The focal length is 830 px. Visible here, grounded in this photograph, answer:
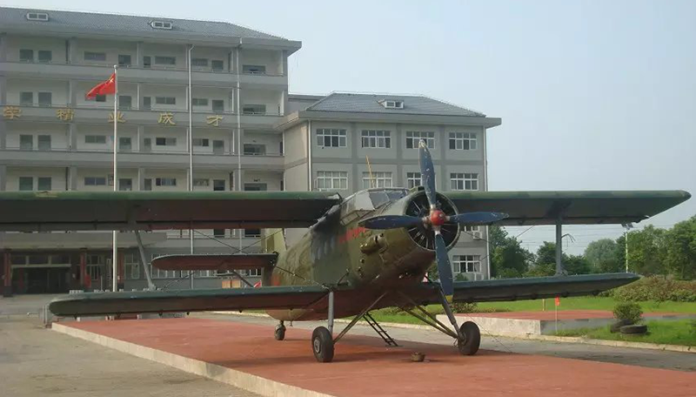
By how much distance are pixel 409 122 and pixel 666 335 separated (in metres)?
57.2

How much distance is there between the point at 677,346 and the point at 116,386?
1324cm

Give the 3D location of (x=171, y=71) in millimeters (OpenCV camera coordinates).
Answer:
(-16916, -12155, 79375)

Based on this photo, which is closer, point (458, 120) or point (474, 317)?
point (474, 317)

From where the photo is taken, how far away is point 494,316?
30.3m

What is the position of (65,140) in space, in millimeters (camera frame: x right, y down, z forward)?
(-26446, -5420, 77438)

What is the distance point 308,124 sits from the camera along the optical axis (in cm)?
7556

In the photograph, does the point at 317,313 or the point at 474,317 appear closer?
the point at 317,313

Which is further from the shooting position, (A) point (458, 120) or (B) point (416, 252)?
(A) point (458, 120)

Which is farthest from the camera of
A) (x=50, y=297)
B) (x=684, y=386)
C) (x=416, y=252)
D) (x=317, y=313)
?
(x=50, y=297)

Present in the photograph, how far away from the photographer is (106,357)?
24016mm

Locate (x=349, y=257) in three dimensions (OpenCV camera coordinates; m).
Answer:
(0.03, 1.31, 18.41)

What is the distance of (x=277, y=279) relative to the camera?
77.0ft

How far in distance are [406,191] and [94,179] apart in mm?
65482

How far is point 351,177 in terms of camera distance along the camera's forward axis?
76.4m

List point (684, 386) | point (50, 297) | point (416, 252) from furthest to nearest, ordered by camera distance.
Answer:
point (50, 297) > point (416, 252) > point (684, 386)

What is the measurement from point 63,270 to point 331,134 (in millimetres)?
28891

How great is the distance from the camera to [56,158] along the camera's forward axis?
75.7 meters

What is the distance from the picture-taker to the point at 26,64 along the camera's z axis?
2987 inches

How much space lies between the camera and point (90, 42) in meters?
79.1

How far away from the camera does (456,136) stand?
79.5m

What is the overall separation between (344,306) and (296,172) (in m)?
59.9

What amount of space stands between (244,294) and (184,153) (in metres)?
62.3
